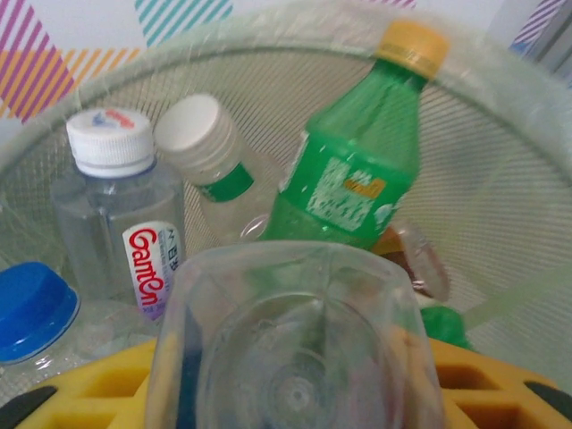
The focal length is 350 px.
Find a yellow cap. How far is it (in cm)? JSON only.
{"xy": [409, 44], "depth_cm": 15.3}
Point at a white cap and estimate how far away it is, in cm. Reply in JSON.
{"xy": [110, 138], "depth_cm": 13.6}
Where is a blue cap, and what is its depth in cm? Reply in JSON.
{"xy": [38, 308], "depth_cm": 11.8}
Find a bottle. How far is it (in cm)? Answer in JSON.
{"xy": [118, 203], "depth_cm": 14.8}
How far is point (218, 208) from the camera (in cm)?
21.3
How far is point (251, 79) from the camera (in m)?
0.193
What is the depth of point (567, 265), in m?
0.150
